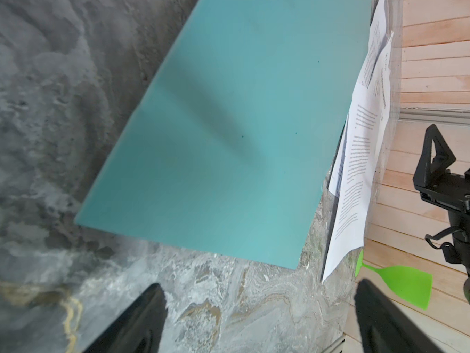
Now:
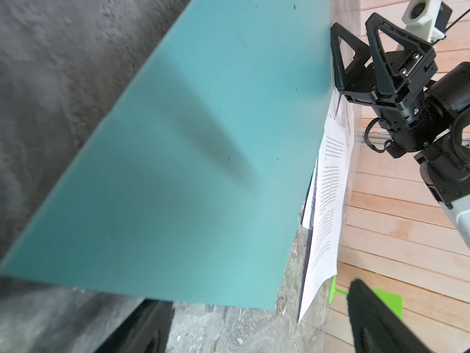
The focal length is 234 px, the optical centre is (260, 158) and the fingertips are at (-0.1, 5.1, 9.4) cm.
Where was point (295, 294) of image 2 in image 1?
[319, 254]
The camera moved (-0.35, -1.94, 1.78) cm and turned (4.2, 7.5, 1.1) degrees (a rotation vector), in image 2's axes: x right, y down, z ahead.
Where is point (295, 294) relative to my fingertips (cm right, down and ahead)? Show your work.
Match in image 1: (319, 254)
Lens distortion: small, but non-square pixels can throw off triangulation
Depth by eye ≈ 31.0 cm
Right of the camera ≈ 4.6 cm
Down from the camera ≈ 16.7 cm
From the fingertips = (right, down, depth) - fingertips = (4.6, 16.7, 31.0) - (-0.1, 5.1, 9.4) = (4.7, 11.6, 21.6) cm
Between the fingers? no
